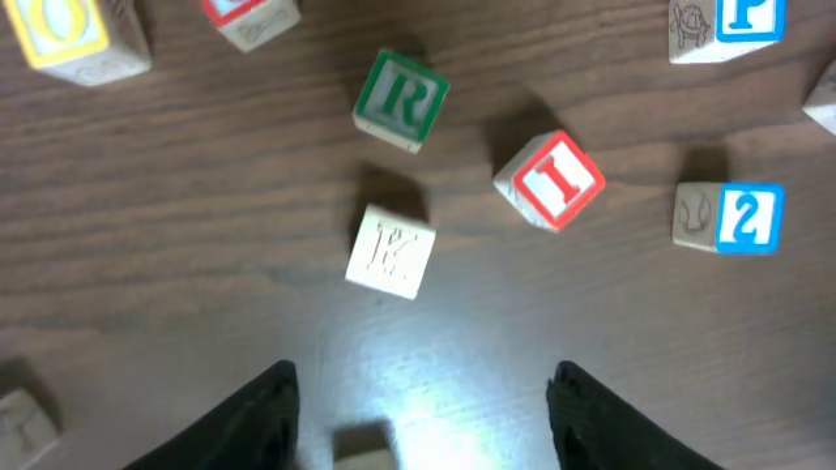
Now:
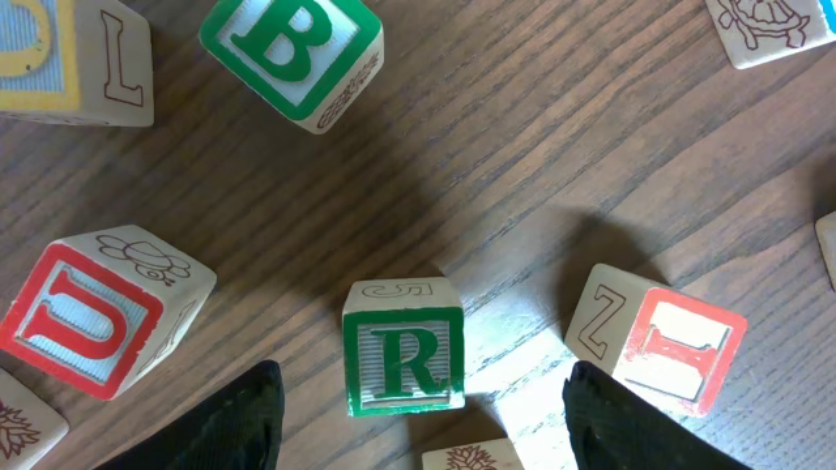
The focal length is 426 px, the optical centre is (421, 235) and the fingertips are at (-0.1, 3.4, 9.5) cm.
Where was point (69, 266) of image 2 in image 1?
out of view
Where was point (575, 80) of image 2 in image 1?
[574, 17]
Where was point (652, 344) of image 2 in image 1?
[546, 167]
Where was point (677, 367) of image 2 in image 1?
[554, 189]
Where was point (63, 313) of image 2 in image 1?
out of view
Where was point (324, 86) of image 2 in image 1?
out of view
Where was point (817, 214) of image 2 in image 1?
[680, 179]
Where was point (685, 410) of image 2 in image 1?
[546, 220]
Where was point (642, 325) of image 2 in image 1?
[544, 153]
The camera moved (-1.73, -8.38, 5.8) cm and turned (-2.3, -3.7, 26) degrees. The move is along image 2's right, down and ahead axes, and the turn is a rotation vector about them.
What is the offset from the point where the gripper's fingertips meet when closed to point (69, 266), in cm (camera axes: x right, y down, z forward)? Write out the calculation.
Match in image 1: out of view, so can't triangulate
Depth by eye ≈ 9.6 cm
Right of the camera = (x - centre x) * depth / focal length = (69 - 421) * 9.6 / 426 = -7.9 cm
Down from the camera = (y - centre y) * depth / focal length = (266 - 235) * 9.6 / 426 = 0.7 cm
From the fingertips = (right, down, depth) - fingertips = (-7.9, 0.7, 9.6) - (-0.1, 3.4, 9.5) = (-7.8, -2.7, 0.1) cm
Between the fingers? no
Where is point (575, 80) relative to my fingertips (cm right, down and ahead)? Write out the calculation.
Match in image 1: (574, 17)
Lens distortion: small
With the camera's turn undone = (574, 17) rotated by (2.3, 3.7, -26) degrees = (488, -62)
Parallax in y = -62 - 80 = -142 px
Pixels from centre = -62 - 235 = -297 px
Depth = (focal length * move down - pixels from centre * move ahead) / parallax = (426 * (-8.38) - (-297) * 5.8) / (-142) = (-3569.88 - (-1722.6)) / (-142) = -1847.28 / (-142) = 13.0 cm
Right of the camera = (x - centre x) * depth / focal length = (575 - 421) * 13.0 / 426 = 4.7 cm
Down from the camera = (y - centre y) * depth / focal length = (80 - 235) * 13.0 / 426 = -4.7 cm
From the fingertips = (right, down, depth) - fingertips = (4.7, -4.7, 13.0) - (-0.1, 3.4, 9.5) = (4.8, -8.1, 3.5) cm
Between the fingers? no
